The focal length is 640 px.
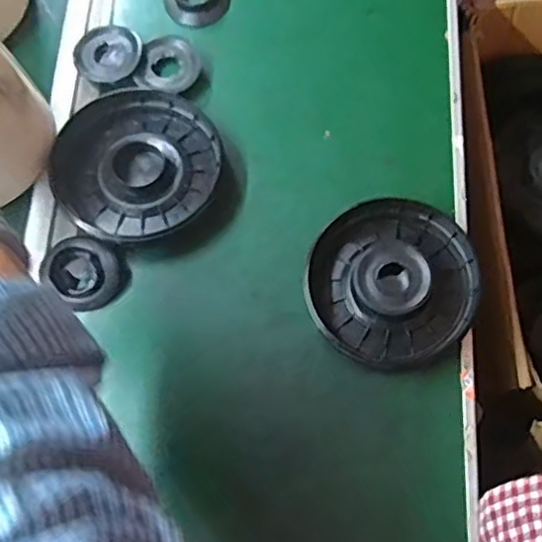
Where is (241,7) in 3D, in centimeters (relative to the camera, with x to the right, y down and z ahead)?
(-2.4, -25.6, 64.6)

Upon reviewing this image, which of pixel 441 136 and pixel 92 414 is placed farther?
pixel 441 136

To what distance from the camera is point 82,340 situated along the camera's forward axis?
375mm

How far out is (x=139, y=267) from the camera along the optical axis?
563mm

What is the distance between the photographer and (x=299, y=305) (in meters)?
0.528

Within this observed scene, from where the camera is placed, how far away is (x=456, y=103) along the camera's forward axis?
0.580 meters

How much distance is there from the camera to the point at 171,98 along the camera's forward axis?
587mm

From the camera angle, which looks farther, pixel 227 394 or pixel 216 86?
pixel 216 86

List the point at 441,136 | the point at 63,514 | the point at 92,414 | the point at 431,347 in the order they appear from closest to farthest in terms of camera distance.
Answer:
the point at 63,514
the point at 92,414
the point at 431,347
the point at 441,136

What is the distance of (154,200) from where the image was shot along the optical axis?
56.8cm

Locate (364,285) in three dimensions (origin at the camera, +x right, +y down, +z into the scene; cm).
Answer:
(7.7, 1.2, 50.7)

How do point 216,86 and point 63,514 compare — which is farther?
point 216,86

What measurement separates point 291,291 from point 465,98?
259 millimetres

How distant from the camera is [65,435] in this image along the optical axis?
12.41 inches

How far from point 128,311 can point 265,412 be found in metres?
0.145

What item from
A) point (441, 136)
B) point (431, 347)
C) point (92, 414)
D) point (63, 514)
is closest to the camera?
point (63, 514)

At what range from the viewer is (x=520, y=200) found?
0.633m

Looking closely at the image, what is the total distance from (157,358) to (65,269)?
10.4 cm

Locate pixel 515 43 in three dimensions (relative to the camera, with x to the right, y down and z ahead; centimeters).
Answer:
(28.5, -26.3, 71.9)

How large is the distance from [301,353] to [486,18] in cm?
43.3

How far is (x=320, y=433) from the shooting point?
491 mm

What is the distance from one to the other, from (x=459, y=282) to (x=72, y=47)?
415 mm

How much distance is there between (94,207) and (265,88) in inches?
7.36
